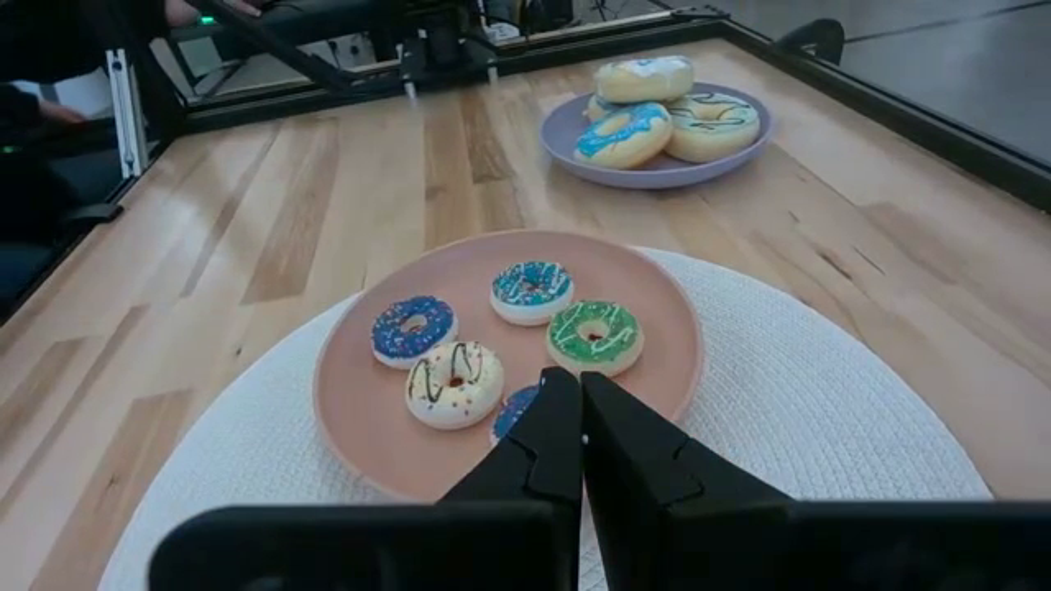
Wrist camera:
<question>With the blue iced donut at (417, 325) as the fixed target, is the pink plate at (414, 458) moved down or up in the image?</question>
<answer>Up</answer>
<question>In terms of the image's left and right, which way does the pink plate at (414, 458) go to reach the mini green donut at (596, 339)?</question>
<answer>Right</answer>
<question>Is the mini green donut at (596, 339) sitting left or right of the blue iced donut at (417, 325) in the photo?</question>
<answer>Right</answer>
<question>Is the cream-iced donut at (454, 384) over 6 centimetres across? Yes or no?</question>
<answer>No</answer>
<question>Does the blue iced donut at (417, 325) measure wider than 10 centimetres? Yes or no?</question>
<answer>No</answer>
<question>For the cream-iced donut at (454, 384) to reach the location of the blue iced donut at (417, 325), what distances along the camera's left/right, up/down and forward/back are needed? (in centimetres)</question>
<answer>2.4 centimetres to the left, 2.8 centimetres up, 3.1 centimetres forward</answer>
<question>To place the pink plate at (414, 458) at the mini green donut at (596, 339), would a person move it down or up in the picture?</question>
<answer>Up</answer>
